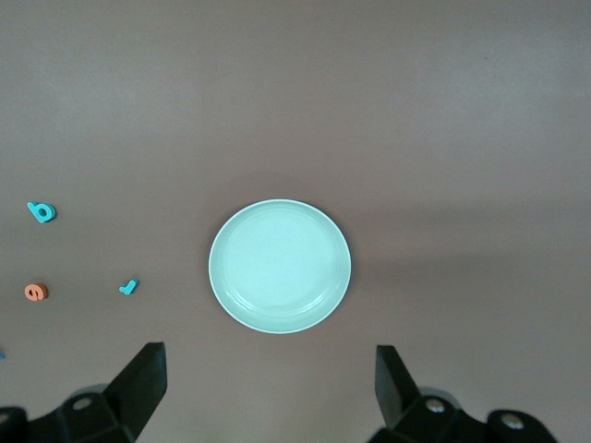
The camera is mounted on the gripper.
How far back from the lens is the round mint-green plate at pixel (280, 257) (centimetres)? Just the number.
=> 51.5
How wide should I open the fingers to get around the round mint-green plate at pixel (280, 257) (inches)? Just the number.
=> 7.8
